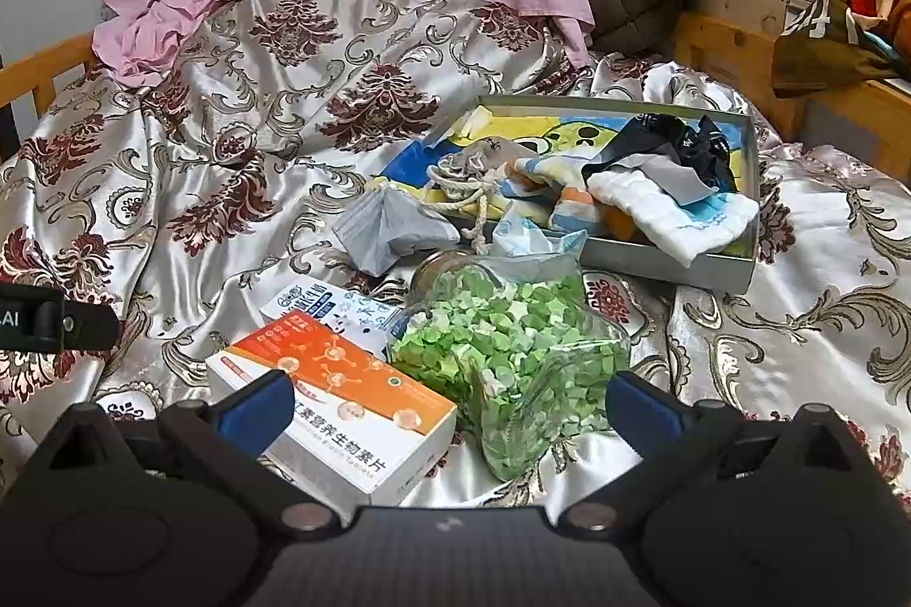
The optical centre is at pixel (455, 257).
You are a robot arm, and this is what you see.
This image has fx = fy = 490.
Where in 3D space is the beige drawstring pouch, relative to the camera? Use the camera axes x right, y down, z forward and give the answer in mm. 17, -75, 409
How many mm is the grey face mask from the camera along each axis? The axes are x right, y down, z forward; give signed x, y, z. -53, -24, 396
